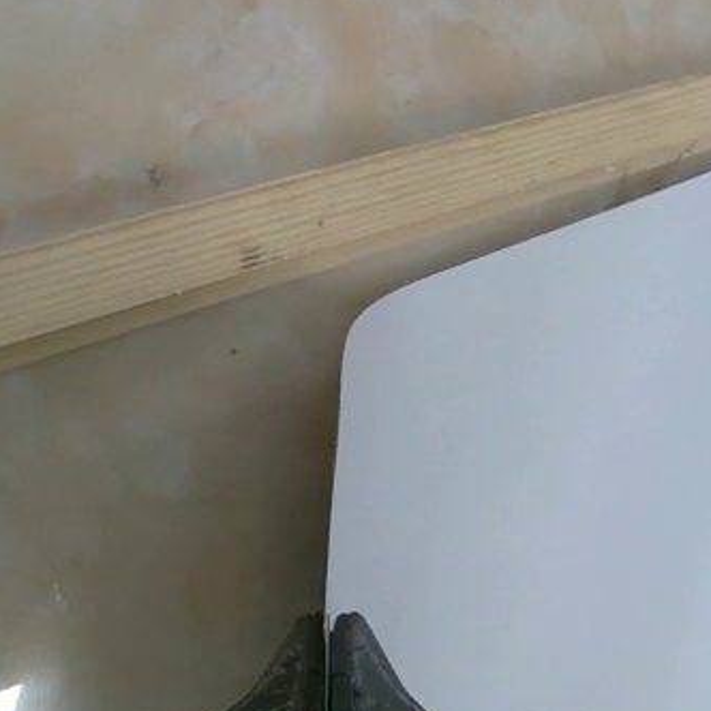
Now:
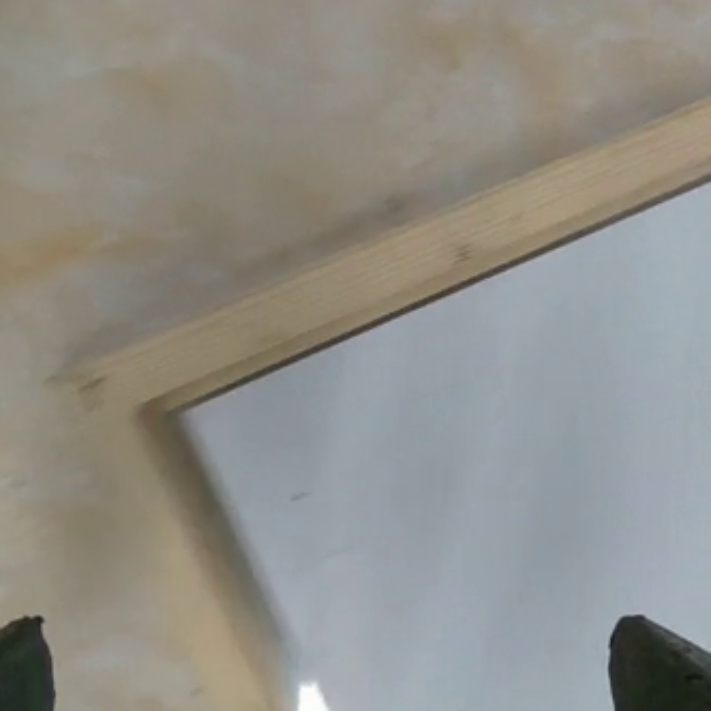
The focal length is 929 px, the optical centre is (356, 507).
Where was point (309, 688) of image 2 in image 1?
out of view
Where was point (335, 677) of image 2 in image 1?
out of view
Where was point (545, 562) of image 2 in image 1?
hidden
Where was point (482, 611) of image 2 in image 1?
out of view
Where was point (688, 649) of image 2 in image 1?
on the gripper
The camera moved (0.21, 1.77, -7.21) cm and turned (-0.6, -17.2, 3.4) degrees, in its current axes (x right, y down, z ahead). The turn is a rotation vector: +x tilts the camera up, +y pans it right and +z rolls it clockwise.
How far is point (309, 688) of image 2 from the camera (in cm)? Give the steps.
In image 1: out of view, so can't triangulate
Depth ~ 27.4 cm
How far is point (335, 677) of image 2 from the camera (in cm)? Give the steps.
In image 1: out of view, so can't triangulate
Depth ~ 27.5 cm
